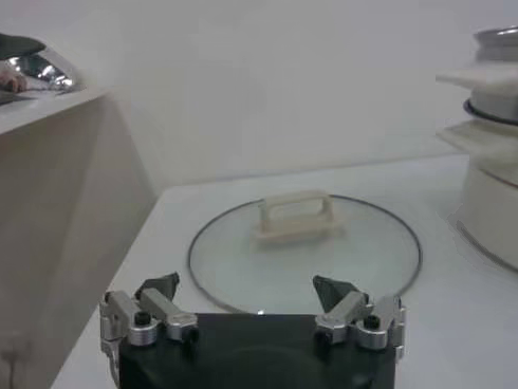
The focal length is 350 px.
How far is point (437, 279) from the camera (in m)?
0.35
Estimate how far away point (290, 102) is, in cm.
61.9
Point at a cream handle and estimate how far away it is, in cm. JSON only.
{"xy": [298, 218], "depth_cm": 44.3}
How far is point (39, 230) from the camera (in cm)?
74.4
